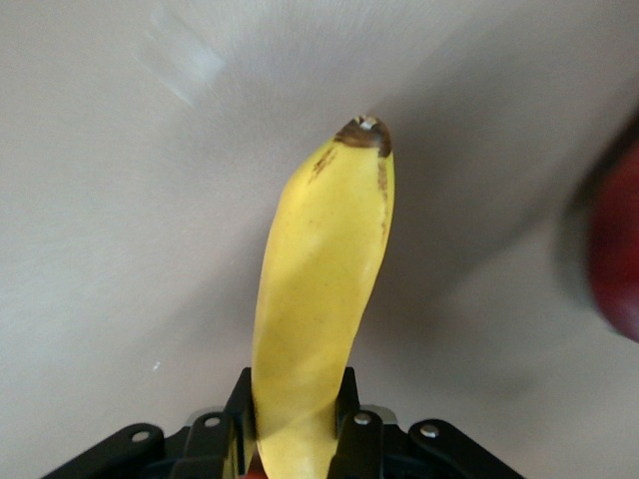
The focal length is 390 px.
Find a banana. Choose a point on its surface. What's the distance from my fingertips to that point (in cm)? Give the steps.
Where the fingertips would meet: pixel (298, 390), depth ≈ 16.4 cm
Banana: pixel (326, 241), depth ≈ 11.3 cm
Forward = object depth − fingertip depth = 11.3 − 16.4 = -5.1 cm
Right of the fingertips ≈ 1.2 cm
Down from the fingertips ≈ -6.3 cm
Distance = √(forward² + right² + down²) = √((-5.1)² + 1.2² + (-6.3)²) = 8.2 cm
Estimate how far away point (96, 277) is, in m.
0.194
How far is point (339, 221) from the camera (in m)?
0.112
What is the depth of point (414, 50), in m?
0.143
